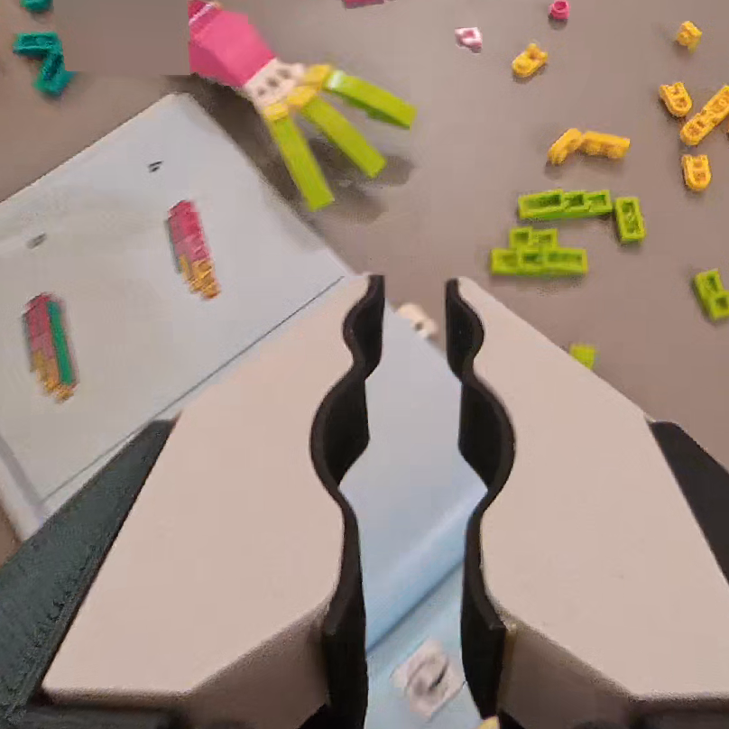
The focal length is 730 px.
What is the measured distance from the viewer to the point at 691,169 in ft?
0.832

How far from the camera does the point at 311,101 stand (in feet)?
0.821

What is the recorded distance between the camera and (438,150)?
0.876ft

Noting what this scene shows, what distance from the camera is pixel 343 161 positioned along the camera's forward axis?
0.267m

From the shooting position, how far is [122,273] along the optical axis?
25.2cm

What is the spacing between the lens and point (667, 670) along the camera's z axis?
0.211 ft

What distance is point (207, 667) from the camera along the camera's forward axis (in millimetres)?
68

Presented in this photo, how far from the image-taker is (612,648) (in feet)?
0.219

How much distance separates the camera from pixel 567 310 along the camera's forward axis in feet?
0.798
